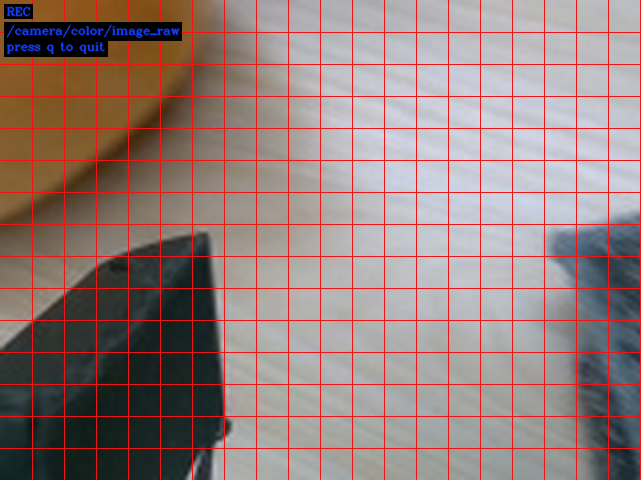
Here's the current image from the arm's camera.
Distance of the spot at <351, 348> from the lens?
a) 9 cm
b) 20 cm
b
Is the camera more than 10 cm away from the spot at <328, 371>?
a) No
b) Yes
b
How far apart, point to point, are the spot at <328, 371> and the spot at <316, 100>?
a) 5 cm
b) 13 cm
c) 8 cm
c
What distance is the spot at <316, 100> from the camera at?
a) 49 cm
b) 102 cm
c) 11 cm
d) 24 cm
d
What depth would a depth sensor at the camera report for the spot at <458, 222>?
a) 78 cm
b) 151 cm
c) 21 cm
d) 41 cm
c
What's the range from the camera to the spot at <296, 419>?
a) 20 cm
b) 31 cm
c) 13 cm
a
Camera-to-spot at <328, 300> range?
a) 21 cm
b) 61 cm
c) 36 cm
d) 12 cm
a
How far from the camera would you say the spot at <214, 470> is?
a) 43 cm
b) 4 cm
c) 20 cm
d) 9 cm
c
